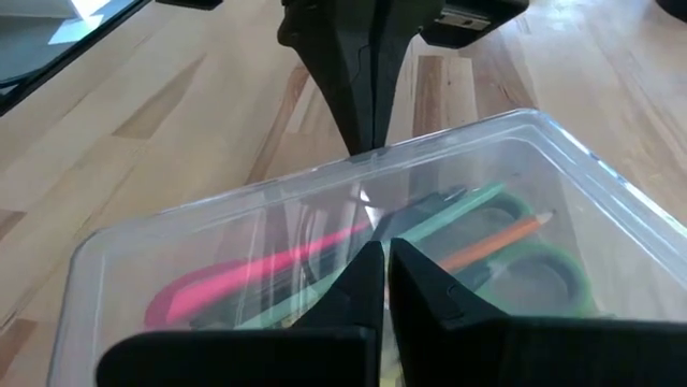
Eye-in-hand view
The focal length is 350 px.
Prompt: Work out how far the surface at <8, 324> is from the camera's viewpoint. Use m.
Response: 0.143m.

Prompt: How far into the scene is the surface at <251, 140>, counting from the camera (m)?
Response: 0.210m.

Prompt: Estimate the distance between the camera and the surface at <263, 170>. Use m.
Response: 0.197m.

Prompt: Find the distance between the surface at <362, 266> and the camera. Use m.
Response: 0.084m.

Prompt: The surface at <529, 102> is how far from the camera (m)?
Response: 0.224m.

Prompt: Out of the surface at <547, 88> and the surface at <378, 296>, which one is the farther away?
Response: The surface at <547, 88>.

